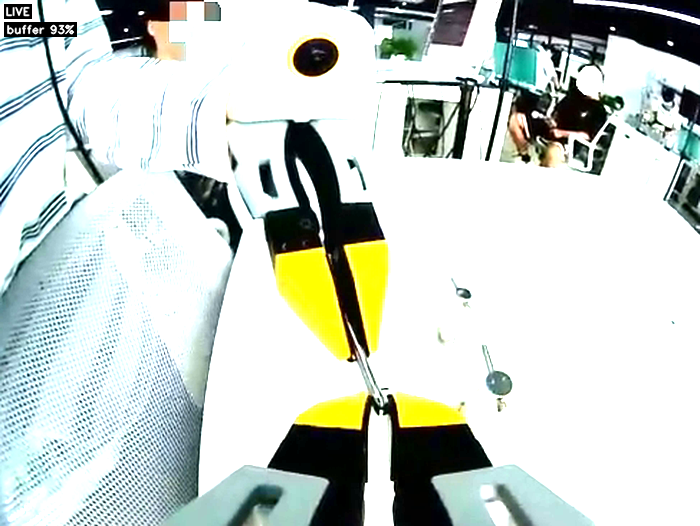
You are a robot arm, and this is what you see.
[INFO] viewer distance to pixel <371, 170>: 15.4 centimetres
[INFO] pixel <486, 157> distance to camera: 187.9 centimetres
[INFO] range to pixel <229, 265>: 35.0 centimetres
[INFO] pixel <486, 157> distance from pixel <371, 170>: 208.0 centimetres
